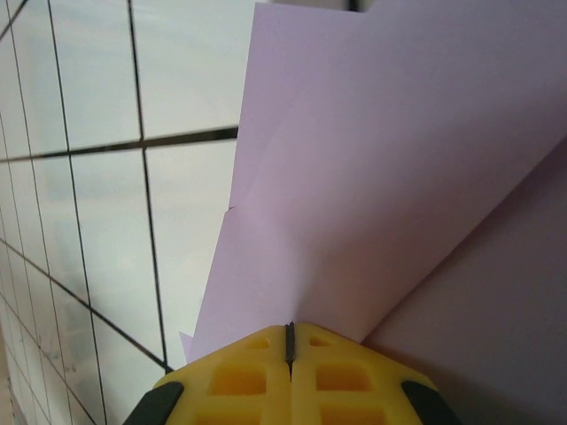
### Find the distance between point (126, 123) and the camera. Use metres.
0.15

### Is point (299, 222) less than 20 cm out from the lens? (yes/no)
yes

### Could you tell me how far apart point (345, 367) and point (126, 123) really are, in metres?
0.13

